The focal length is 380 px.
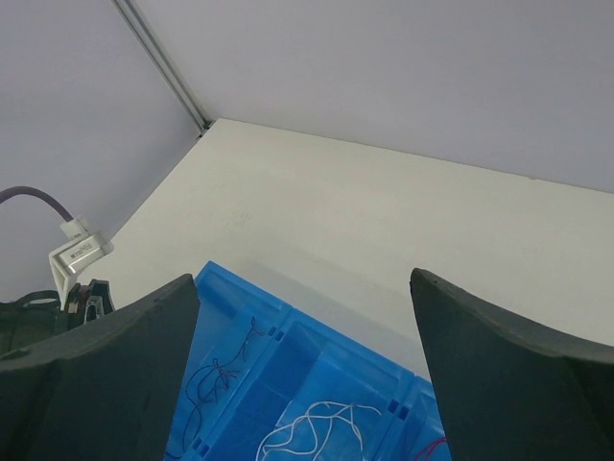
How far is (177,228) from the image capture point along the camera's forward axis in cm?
73.9

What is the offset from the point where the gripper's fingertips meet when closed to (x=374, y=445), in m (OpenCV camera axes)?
(0.061, 0.170, 0.183)

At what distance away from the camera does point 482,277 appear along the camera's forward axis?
0.502m

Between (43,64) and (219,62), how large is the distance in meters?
0.309

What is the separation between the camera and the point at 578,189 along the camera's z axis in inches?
20.91

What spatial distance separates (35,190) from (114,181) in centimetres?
16.3

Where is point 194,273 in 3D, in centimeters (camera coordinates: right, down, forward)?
(-20.0, 6.7, 65.8)

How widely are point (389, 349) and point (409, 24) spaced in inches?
16.50

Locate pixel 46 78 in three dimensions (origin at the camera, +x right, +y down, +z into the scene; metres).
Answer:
(-0.473, -0.284, 0.670)

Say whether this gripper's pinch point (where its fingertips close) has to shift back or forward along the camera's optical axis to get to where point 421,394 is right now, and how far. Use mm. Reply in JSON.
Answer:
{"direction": "forward", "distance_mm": 195}

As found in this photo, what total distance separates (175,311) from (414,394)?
292 mm

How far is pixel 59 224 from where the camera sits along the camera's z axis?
76.7cm

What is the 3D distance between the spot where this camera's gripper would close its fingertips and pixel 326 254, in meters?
0.450

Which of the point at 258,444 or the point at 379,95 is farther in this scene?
the point at 379,95

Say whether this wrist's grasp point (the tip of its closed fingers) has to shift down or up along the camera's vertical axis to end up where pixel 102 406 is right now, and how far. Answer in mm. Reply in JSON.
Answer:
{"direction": "down", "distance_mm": 19}

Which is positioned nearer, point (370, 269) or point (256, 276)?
point (370, 269)

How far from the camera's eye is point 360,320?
0.519 metres

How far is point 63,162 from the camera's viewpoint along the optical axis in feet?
2.415

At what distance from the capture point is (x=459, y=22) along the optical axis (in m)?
0.442

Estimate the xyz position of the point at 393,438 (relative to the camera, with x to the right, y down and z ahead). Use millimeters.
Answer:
(76, 180, 330)

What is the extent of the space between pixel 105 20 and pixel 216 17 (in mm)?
245

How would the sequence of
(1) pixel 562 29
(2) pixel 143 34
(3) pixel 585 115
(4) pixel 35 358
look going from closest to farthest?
1. (4) pixel 35 358
2. (1) pixel 562 29
3. (3) pixel 585 115
4. (2) pixel 143 34

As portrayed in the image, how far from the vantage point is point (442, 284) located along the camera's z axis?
0.123 metres

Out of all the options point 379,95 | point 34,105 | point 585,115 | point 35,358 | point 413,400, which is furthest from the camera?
point 34,105

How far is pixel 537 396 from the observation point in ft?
0.226

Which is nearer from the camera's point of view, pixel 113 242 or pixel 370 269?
pixel 370 269

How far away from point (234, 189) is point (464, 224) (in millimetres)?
436
